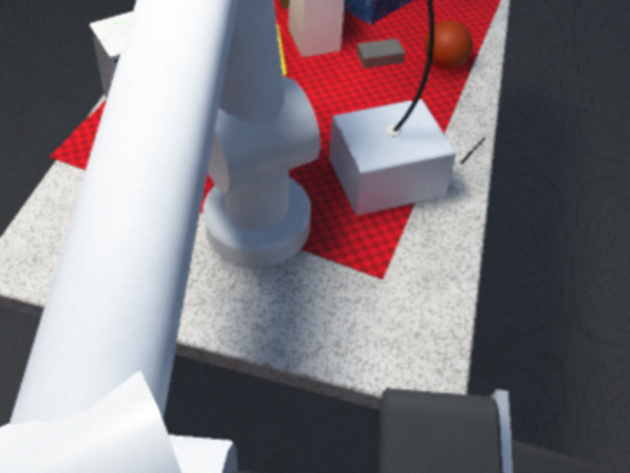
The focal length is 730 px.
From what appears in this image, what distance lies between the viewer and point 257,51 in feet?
2.045

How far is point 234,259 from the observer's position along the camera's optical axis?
2.552ft

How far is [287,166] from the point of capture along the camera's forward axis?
0.703m

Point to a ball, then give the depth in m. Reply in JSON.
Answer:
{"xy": [451, 44], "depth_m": 0.959}

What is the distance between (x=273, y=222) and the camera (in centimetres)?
77.2

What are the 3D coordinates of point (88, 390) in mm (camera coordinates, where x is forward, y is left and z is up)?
(330, 100, -66)

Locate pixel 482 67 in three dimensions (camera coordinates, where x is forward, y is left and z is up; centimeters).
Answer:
(102.0, -24.0, 24.3)

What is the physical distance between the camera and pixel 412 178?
2.675 feet

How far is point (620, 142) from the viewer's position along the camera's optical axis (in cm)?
193.3

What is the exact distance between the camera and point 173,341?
373 mm

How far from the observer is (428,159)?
2.617 ft
